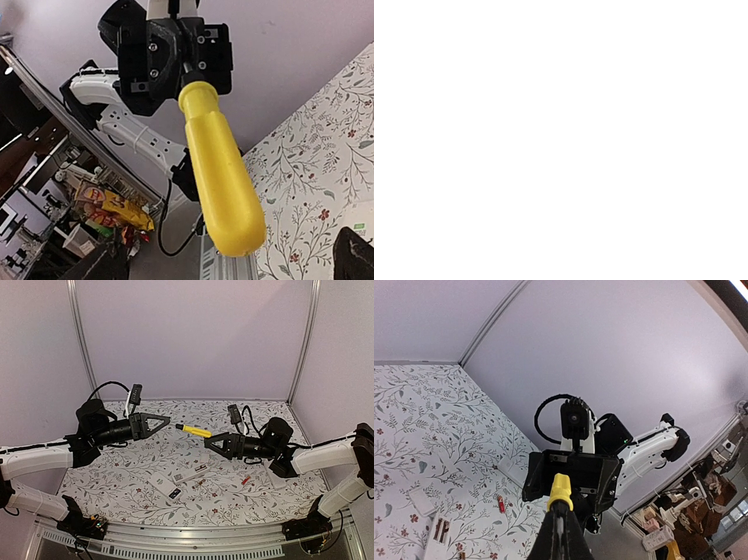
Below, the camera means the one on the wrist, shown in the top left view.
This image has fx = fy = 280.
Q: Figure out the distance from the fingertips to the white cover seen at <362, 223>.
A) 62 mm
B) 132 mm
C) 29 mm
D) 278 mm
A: D) 278 mm
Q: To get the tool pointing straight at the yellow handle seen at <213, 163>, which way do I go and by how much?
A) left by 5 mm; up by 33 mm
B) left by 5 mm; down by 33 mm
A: A) left by 5 mm; up by 33 mm
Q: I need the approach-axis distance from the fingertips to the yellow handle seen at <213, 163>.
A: 8 mm.
